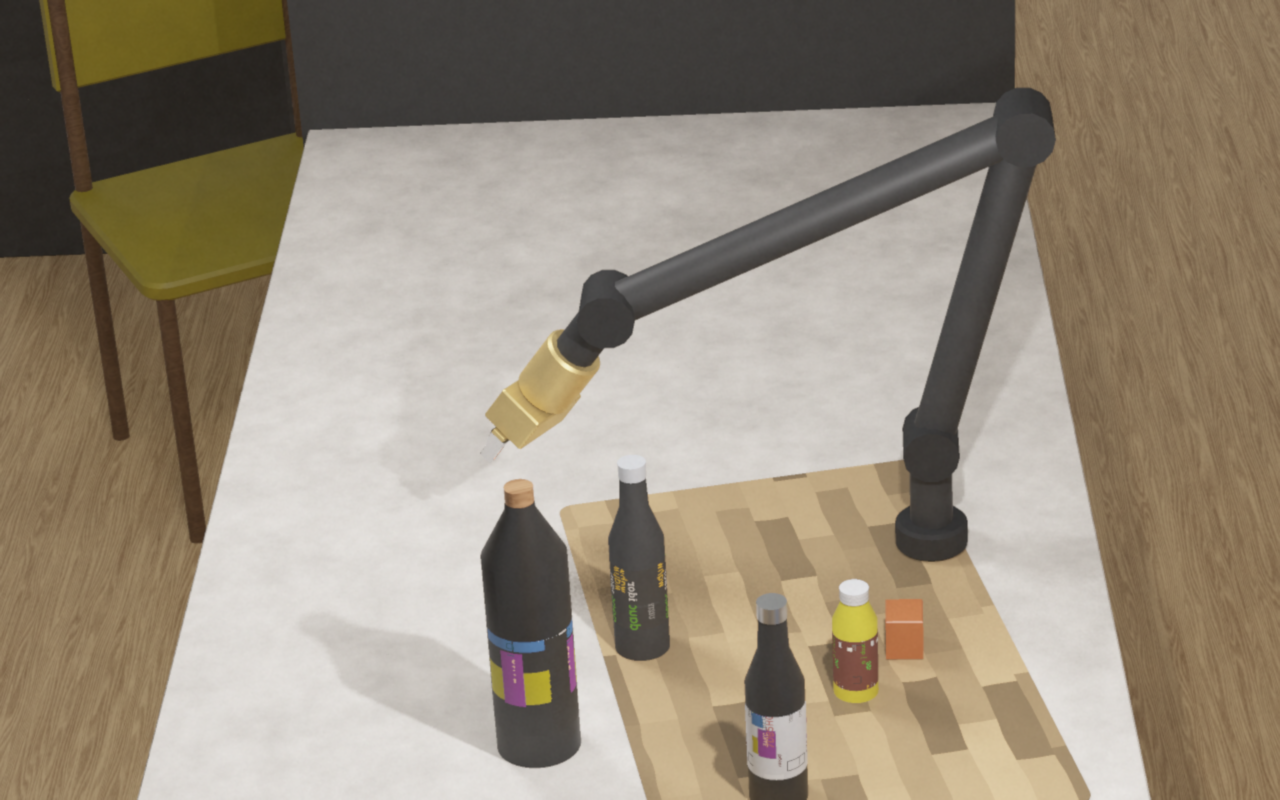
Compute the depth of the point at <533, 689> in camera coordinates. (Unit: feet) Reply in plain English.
The camera is 10.6 ft from the point at <533, 689>.
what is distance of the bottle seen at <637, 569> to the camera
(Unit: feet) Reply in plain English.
That's 11.1 ft.
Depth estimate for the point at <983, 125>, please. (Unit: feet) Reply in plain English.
Roughly 11.0 ft from the viewpoint.
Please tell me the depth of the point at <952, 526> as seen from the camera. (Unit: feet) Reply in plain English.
Its depth is about 11.7 ft.
